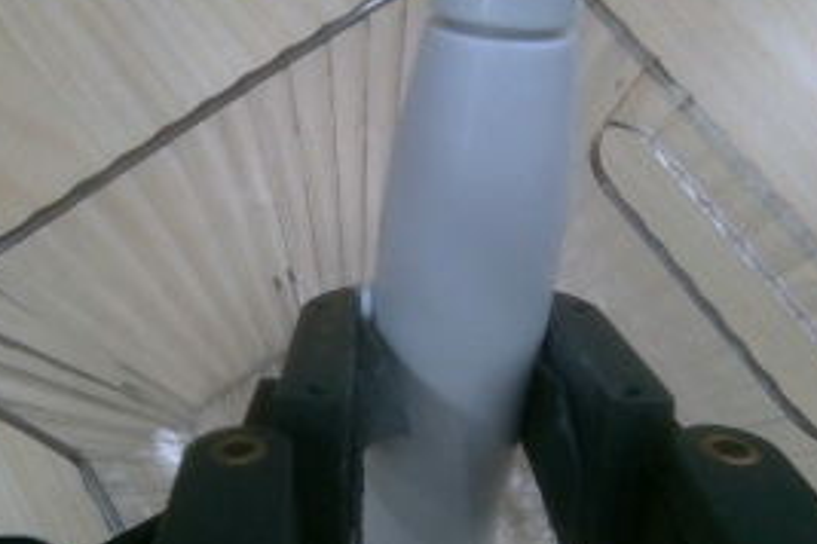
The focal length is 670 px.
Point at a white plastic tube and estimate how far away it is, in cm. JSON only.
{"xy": [475, 209], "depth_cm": 8.0}
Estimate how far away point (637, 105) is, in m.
0.218
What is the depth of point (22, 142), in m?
0.200
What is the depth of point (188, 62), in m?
0.212
